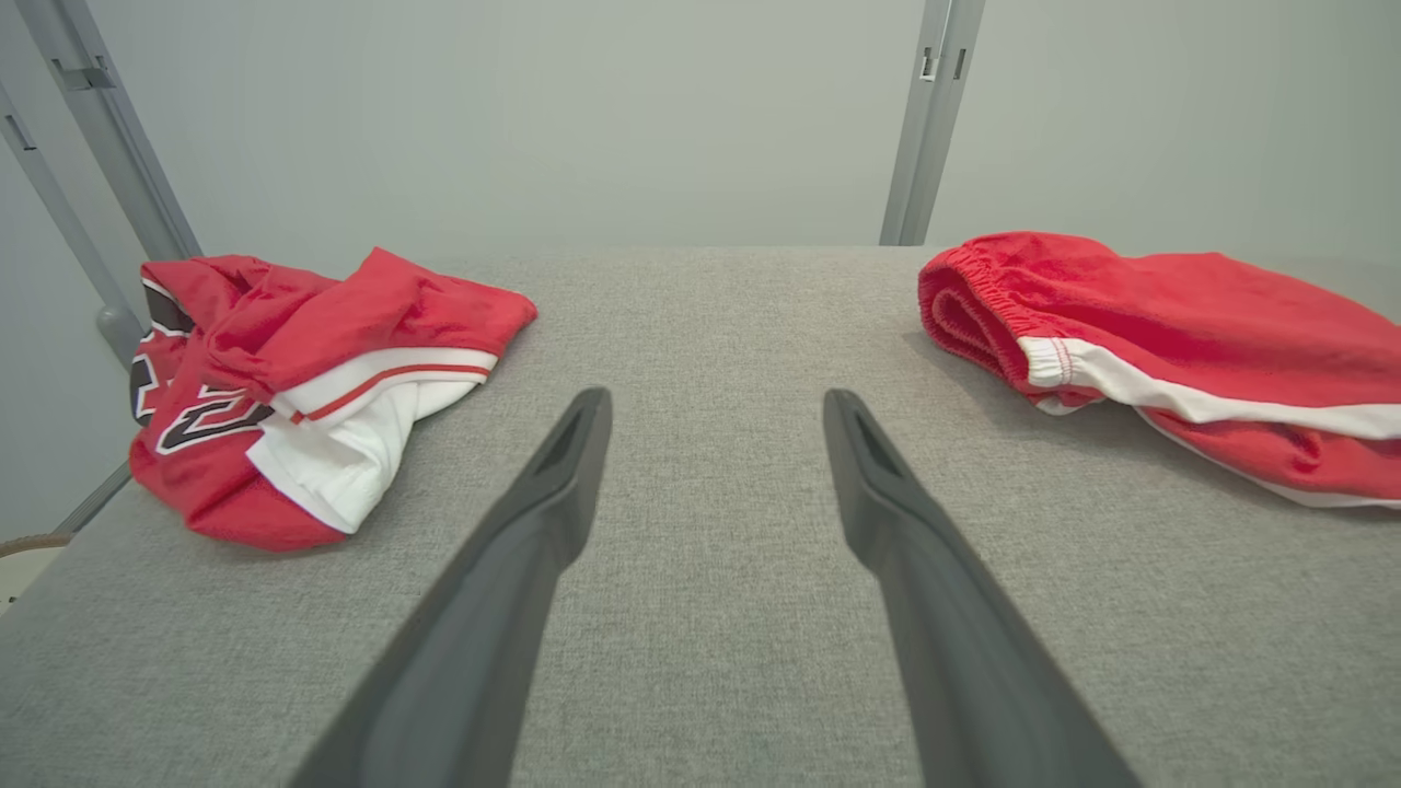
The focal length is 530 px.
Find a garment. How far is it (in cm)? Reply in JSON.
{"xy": [293, 364], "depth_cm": 19.4}
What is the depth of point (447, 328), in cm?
27.4
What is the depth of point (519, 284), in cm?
39.7
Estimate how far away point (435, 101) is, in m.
0.641
